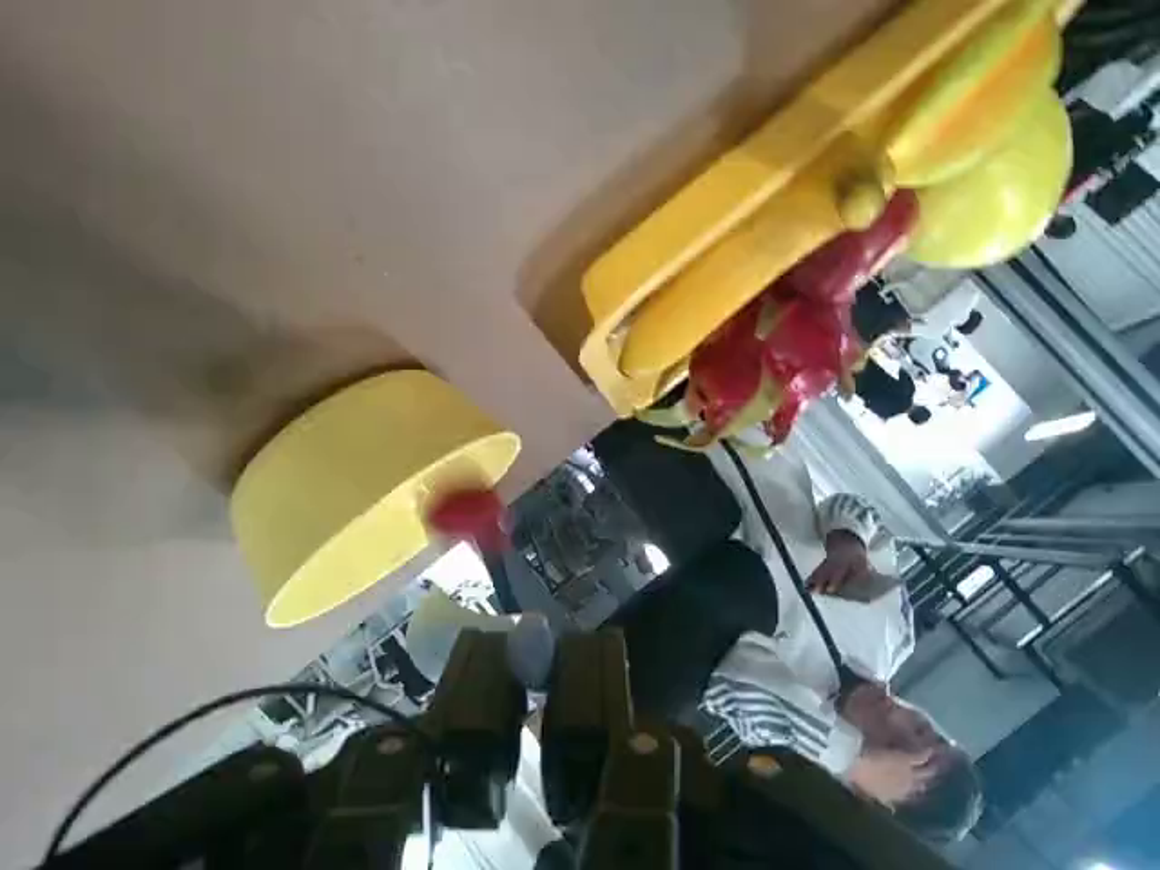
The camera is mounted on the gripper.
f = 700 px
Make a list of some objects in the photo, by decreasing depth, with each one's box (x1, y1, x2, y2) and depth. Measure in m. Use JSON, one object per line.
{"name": "yellow bowl", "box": [906, 91, 1071, 268], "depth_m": 0.381}
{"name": "yellow green fruit", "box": [884, 0, 1062, 187], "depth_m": 0.306}
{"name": "yellow basket", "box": [580, 0, 1078, 415], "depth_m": 0.288}
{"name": "yellow bowl", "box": [230, 370, 520, 627], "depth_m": 0.226}

